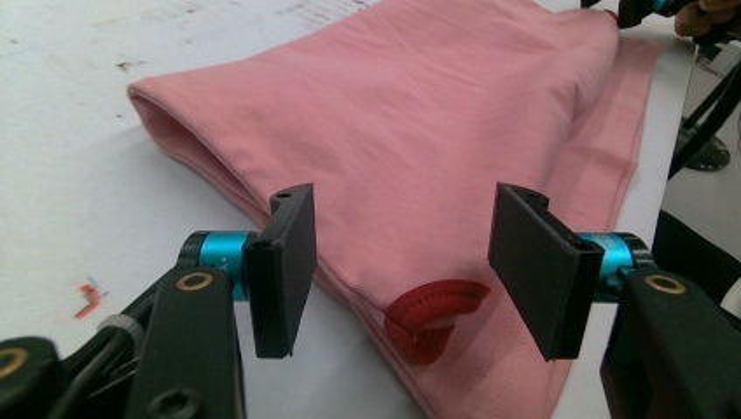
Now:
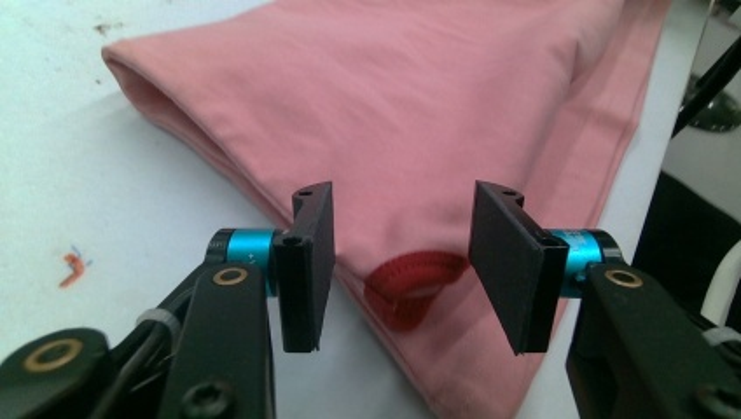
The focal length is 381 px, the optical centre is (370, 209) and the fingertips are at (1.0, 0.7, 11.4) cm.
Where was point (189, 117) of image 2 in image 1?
[210, 151]
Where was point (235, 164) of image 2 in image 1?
[253, 198]
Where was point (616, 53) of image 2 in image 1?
[611, 96]
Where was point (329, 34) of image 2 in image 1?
[341, 74]
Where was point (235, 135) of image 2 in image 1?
[254, 169]
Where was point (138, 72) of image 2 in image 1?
[163, 108]
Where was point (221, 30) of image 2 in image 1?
[240, 69]
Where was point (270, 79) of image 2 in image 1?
[288, 116]
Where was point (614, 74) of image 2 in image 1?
[611, 116]
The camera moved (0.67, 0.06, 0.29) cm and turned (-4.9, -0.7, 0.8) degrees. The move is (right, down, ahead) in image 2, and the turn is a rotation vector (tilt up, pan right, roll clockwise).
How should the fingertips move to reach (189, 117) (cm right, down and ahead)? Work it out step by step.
Match in image 1: (210, 151)
Lens distortion: small
Corrected for the turn = (210, 151) rotated by (4.9, 0.7, -0.8) degrees = (212, 120)
Disparity in x = 212 - 189 = 23 px
Pixels from centre = 212 - 370 = -158 px
Depth = (focal length * move right - pixels from centre * move ahead) / disparity = (381 * 0.67 - (-158) * 0.29) / 23 = (255.27 - (-45.82)) / 23 = 301.09 / 23 = 13.1 cm
Right of the camera = (x - centre x) * depth / focal length = (189 - 370) * 13.1 / 381 = -6.2 cm
Down from the camera = (y - centre y) * depth / focal length = (117 - 209) * 13.1 / 381 = -3.2 cm
Offset = (right, down, depth) - fingertips = (-6.2, -3.2, 13.1) - (1.0, 0.7, 11.4) = (-7.2, -3.9, 1.7) cm
Between the fingers? no
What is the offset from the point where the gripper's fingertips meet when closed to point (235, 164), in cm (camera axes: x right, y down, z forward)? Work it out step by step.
Match in image 1: (253, 198)
Lens distortion: small
Corrected for the turn = (253, 198) rotated by (4.9, 0.7, -0.8) degrees = (257, 167)
Disparity in x = 257 - 235 = 22 px
Pixels from centre = 257 - 370 = -113 px
Depth = (focal length * move right - pixels from centre * move ahead) / disparity = (381 * 0.67 - (-113) * 0.29) / 22 = (255.27 - (-32.77)) / 22 = 288.04 / 22 = 13.1 cm
Right of the camera = (x - centre x) * depth / focal length = (235 - 370) * 13.1 / 381 = -4.6 cm
Down from the camera = (y - centre y) * depth / focal length = (164 - 209) * 13.1 / 381 = -1.5 cm
Offset = (right, down, depth) - fingertips = (-4.6, -1.5, 13.1) - (1.0, 0.7, 11.4) = (-5.6, -2.2, 1.7) cm
Between the fingers? no
